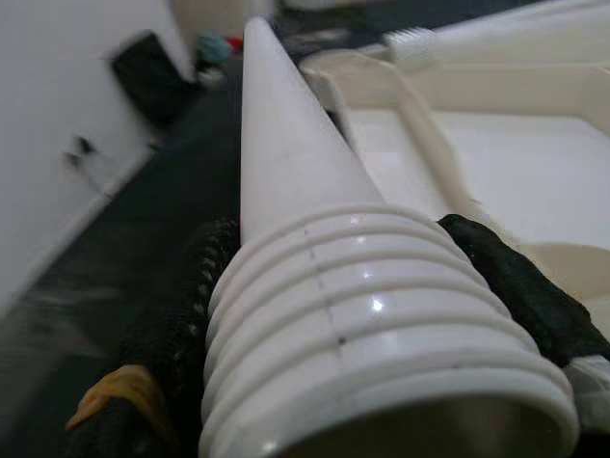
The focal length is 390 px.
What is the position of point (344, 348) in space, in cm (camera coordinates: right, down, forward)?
(0.6, 1.7, 5.6)

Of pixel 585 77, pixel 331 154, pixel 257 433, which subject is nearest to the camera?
pixel 257 433

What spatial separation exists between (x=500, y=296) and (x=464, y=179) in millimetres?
166

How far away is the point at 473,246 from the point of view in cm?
7.9

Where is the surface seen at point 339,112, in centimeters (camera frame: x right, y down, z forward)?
(2.7, -9.2, 30.4)

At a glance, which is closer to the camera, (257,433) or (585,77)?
(257,433)

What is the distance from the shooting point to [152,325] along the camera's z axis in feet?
0.21

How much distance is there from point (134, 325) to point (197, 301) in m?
0.01

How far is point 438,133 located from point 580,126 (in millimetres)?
87

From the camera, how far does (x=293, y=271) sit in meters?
0.06

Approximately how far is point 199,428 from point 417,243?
0.156 feet

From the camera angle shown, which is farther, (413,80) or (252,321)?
(413,80)

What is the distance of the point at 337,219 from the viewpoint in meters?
0.07

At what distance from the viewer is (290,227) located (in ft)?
0.21

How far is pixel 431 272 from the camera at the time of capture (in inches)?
2.49

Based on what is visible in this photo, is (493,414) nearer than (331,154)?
Yes

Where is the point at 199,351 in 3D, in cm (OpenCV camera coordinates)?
(-1.7, 2.0, 6.4)

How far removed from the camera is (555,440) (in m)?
0.06

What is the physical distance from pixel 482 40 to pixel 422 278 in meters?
0.31

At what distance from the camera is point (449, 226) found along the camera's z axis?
3.43 inches

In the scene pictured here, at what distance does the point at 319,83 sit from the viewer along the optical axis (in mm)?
319

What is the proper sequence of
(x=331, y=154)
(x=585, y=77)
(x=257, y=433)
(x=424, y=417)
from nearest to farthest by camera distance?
(x=257, y=433), (x=424, y=417), (x=331, y=154), (x=585, y=77)

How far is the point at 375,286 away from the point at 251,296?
0.02 m
